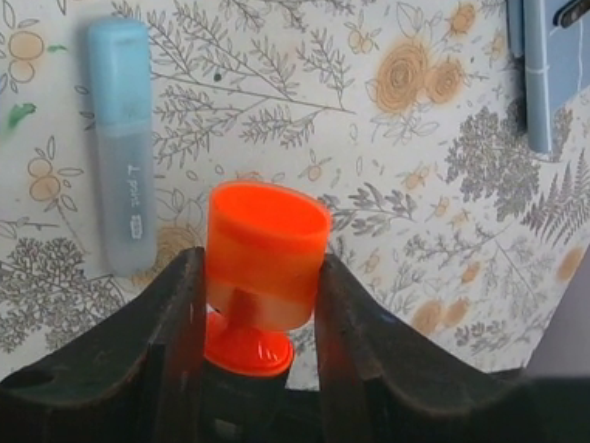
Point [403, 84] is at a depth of 14.2 inches.
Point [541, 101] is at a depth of 16.5 inches.
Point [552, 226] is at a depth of 22.2 inches.
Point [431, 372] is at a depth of 3.1 inches.
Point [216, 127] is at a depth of 11.5 inches.
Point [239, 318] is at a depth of 5.7 inches.
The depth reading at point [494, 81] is 16.3 inches.
